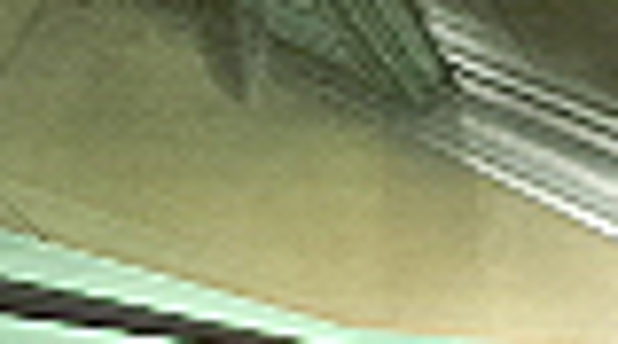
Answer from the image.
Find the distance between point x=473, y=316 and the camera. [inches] 45.7
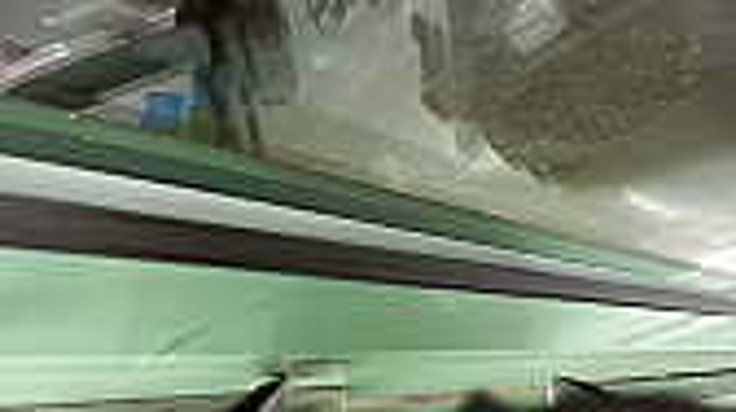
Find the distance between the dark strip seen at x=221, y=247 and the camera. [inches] 5.3
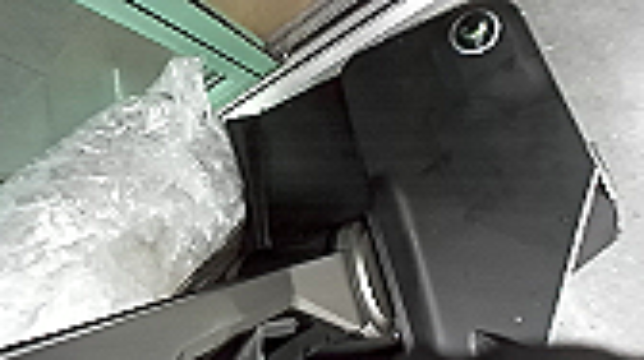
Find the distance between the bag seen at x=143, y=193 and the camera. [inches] 12.4
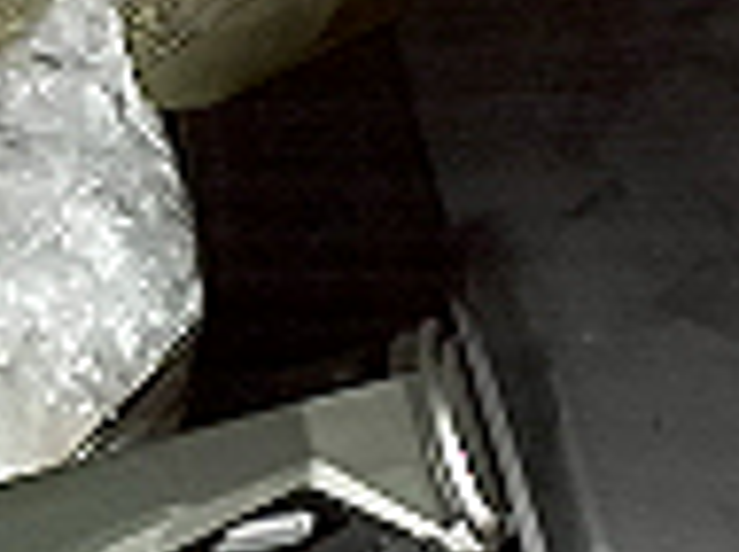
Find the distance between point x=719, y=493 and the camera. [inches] 14.5
